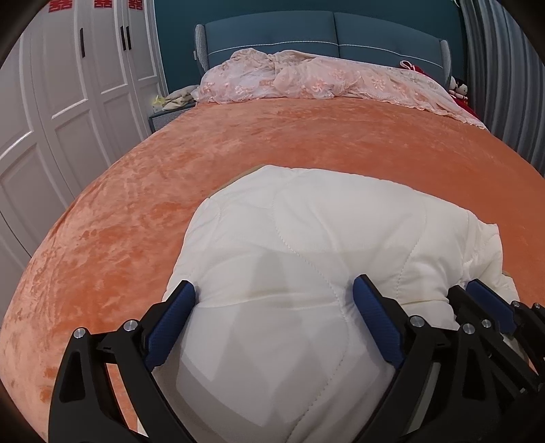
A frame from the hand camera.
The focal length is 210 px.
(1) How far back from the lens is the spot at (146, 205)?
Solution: 10.4 inches.
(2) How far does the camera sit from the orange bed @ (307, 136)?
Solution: 16.1 inches.
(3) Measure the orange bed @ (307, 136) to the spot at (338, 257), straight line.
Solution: 13.9 inches.
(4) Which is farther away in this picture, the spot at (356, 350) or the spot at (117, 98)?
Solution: The spot at (117, 98).
